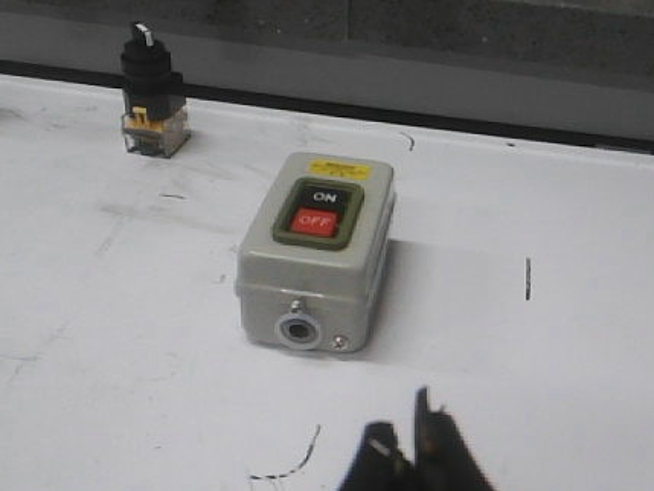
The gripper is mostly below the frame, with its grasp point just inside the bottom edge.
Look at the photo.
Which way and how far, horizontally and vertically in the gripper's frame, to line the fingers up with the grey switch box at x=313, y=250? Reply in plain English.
The in-plane displacement from the gripper axis to the grey switch box at x=313, y=250 amounts to 4.0 centimeters left and 3.1 centimeters down.
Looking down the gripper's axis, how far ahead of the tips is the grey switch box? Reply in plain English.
Along where the gripper points, the separation between its tips and the grey switch box is 20.0 centimeters.
